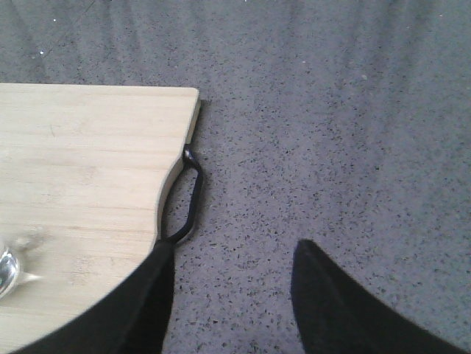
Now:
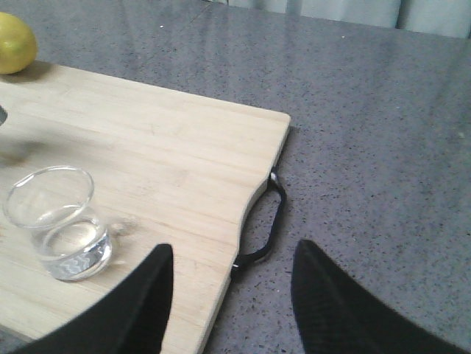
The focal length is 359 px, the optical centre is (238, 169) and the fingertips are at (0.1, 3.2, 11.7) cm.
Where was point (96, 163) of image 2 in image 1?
out of view
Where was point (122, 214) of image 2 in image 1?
[27, 227]
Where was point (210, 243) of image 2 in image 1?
[125, 235]
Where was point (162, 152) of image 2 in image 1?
[65, 152]
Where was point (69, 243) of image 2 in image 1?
out of view
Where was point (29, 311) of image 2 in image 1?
out of view
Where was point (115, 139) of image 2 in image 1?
[12, 149]
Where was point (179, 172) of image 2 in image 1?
[85, 170]
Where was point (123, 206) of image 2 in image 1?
[27, 218]
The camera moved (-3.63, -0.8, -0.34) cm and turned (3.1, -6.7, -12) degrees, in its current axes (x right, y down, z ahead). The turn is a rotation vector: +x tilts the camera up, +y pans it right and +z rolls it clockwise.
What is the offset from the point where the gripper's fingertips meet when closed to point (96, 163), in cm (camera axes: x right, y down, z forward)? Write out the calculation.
In image 1: out of view, so can't triangulate
Estimated depth: about 31.5 cm
Right of the camera = (x - centre x) * depth / focal length = (96 - 238) * 31.5 / 359 = -12.5 cm
Down from the camera = (y - centre y) * depth / focal length = (163 - 169) * 31.5 / 359 = -0.5 cm
From the fingertips = (right, down, depth) - fingertips = (-12.5, -0.5, 31.5) - (0.1, 3.2, 11.7) = (-12.6, -3.7, 19.8) cm
Is that point where the fingertips would close? no
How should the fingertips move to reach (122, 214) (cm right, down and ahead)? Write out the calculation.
In image 1: (27, 227)
Lens distortion: small
With the camera's turn undone = (27, 227) rotated by (-3.1, 6.7, 12) degrees = (70, 204)
Parallax in x = 70 - 122 = -52 px
Pixels from centre = 70 - 238 = -168 px
Depth = (focal length * move right - pixels from centre * move ahead) / parallax = (359 * (-3.63) - (-168) * (-0.34)) / (-52) = (-1303.17 - 57.12) / (-52) = -1360.29 / (-52) = 26.2 cm
Right of the camera = (x - centre x) * depth / focal length = (122 - 238) * 26.2 / 359 = -8.5 cm
Down from the camera = (y - centre y) * depth / focal length = (214 - 169) * 26.2 / 359 = 3.3 cm
From the fingertips = (right, down, depth) - fingertips = (-8.5, 3.3, 26.2) - (0.1, 3.2, 11.7) = (-8.6, 0.1, 14.5) cm
Is that point where the fingertips would close? no
